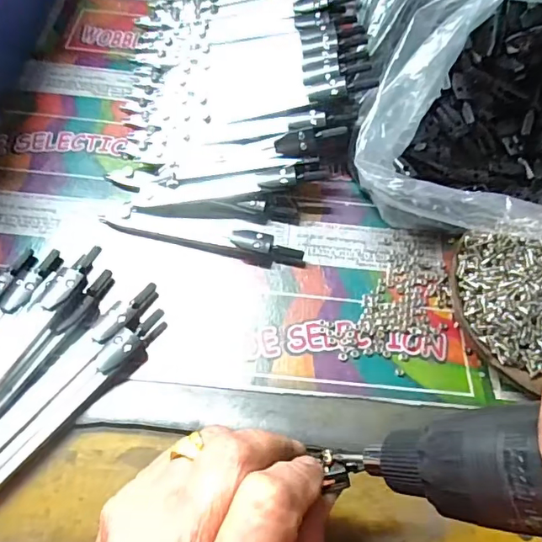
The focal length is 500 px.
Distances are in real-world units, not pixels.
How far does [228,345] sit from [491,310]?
13.1cm

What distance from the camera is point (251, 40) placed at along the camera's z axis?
1.075 ft

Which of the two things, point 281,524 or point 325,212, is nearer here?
point 281,524

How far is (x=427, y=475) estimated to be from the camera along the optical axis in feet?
0.468

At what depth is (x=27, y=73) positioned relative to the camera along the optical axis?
0.335 metres

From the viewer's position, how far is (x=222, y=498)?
15.0cm

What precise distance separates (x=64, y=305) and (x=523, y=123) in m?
0.295

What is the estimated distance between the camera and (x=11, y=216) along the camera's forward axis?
11.16 inches

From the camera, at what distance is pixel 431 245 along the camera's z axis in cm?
28.9

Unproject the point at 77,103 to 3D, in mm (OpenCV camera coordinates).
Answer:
(-130, -112, 334)

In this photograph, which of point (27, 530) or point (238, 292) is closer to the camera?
point (27, 530)

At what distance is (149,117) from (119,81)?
0.051 metres

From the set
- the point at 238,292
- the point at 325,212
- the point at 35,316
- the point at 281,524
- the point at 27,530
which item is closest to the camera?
the point at 281,524

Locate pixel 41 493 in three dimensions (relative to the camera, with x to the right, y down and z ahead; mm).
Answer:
(-98, 95, 213)

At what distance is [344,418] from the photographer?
230 mm

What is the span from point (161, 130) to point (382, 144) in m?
0.136

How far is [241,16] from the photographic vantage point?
13.42 inches

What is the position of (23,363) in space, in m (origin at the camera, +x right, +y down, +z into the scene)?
(-0.114, 0.043, 0.231)

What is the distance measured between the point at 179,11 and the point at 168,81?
7.5 centimetres

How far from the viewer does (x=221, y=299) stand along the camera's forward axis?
269 millimetres

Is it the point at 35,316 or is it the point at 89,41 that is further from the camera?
the point at 89,41

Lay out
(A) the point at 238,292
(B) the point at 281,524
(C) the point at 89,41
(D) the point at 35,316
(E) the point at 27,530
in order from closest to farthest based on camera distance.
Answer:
(B) the point at 281,524 < (E) the point at 27,530 < (D) the point at 35,316 < (A) the point at 238,292 < (C) the point at 89,41
